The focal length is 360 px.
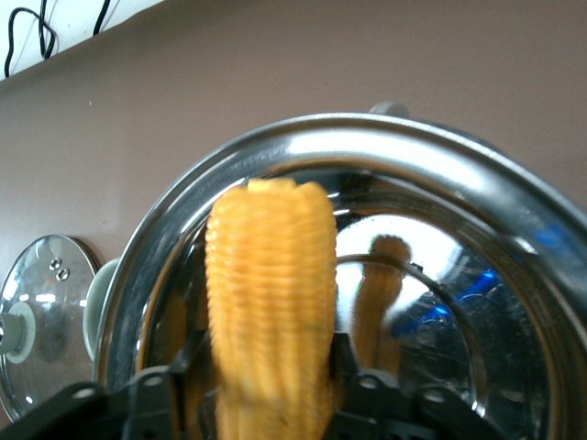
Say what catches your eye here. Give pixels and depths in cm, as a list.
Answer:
- corn (270, 276): 13.0 cm

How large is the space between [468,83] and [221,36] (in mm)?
258

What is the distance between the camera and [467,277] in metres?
0.18

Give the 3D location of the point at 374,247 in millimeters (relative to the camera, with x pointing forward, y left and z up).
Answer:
(207, -46, -15)

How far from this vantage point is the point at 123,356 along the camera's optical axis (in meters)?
0.19

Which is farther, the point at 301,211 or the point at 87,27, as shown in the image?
the point at 87,27

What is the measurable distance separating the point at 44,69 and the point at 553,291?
69.5cm

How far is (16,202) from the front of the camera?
0.53 metres

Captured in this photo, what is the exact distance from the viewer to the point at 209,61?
37.9 centimetres

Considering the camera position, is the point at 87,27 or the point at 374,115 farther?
the point at 87,27

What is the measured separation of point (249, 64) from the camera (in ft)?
1.16

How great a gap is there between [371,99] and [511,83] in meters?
0.10

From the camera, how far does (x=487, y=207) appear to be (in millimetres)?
123

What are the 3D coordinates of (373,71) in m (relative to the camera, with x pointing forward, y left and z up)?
(0.289, -0.064, 0.123)

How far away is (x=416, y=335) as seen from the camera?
8.25 inches

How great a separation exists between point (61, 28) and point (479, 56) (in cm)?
59.5

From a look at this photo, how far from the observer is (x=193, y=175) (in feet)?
0.58

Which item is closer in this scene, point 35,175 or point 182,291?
point 182,291
